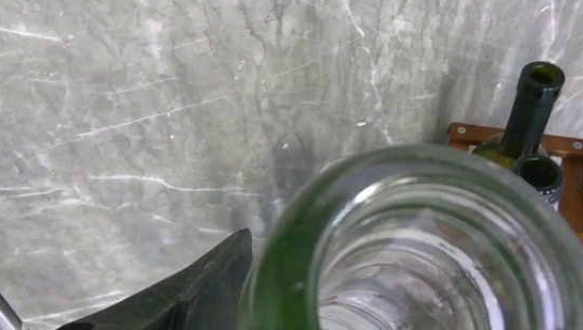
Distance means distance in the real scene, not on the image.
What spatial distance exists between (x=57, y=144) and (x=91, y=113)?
0.027 metres

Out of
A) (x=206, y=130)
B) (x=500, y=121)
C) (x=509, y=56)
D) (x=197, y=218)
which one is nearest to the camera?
(x=206, y=130)

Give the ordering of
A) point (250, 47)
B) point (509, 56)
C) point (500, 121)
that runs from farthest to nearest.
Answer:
point (500, 121) → point (509, 56) → point (250, 47)

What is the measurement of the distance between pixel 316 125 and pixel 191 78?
108mm

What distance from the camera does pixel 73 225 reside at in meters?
0.324

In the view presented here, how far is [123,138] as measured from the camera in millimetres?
294

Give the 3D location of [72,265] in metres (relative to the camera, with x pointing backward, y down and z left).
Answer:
(-0.350, 0.073, 0.156)

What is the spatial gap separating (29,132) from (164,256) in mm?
156

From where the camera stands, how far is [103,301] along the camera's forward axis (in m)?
0.392

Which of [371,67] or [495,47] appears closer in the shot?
[371,67]

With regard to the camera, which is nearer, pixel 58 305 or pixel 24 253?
pixel 24 253

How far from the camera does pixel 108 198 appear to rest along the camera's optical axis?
32.1 cm

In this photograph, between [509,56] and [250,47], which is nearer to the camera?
[250,47]

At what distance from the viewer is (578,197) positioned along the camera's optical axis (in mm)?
371

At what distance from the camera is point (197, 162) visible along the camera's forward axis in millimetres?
333

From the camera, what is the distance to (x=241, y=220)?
1.304 ft

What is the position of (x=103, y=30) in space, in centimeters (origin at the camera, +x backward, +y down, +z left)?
(-24.5, -6.7, 9.3)

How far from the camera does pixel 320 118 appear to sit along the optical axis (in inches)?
13.92

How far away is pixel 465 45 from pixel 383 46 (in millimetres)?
83

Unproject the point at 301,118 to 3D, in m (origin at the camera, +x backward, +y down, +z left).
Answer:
(-0.345, -0.034, -0.008)

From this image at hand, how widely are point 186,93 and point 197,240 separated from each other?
0.483 ft

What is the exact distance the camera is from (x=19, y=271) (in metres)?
0.332
